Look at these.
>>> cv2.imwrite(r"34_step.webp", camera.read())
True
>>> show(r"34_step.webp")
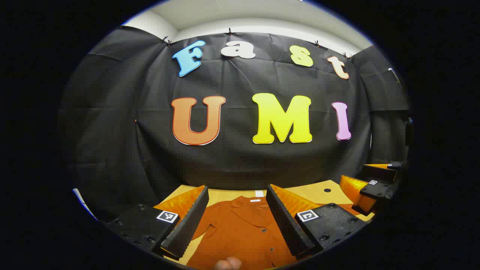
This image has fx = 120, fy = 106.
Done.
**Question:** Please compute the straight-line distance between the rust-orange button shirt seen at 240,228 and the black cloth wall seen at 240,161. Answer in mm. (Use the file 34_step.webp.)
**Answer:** The distance from the rust-orange button shirt seen at 240,228 to the black cloth wall seen at 240,161 is 389mm.

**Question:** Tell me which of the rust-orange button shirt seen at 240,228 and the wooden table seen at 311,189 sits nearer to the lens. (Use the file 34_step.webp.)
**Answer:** Measured from the camera, the closer of the rust-orange button shirt seen at 240,228 and the wooden table seen at 311,189 is the rust-orange button shirt.

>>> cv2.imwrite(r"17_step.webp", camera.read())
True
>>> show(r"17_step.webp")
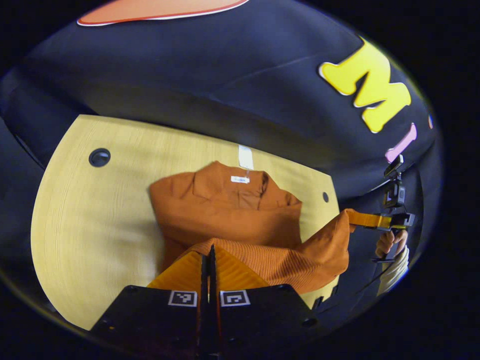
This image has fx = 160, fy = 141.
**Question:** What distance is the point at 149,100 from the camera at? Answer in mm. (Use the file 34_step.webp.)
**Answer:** The camera's distance to the point at 149,100 comes out to 553mm.

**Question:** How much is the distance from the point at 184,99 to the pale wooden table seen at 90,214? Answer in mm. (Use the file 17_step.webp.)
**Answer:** The 3D distance between the point at 184,99 and the pale wooden table seen at 90,214 comes to 349mm.

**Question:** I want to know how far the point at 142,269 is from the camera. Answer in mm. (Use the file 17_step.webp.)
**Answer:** The point at 142,269 has a depth from the camera of 236mm.

